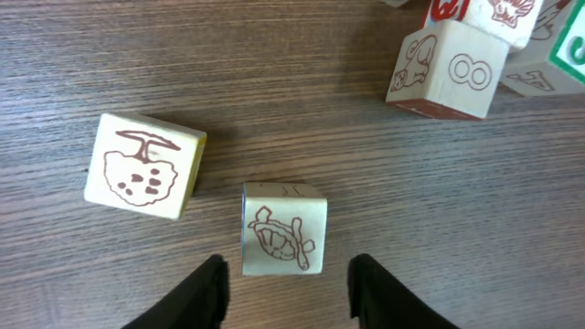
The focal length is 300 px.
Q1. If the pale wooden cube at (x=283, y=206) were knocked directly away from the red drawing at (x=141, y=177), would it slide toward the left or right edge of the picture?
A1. right

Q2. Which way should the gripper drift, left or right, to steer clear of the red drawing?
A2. right

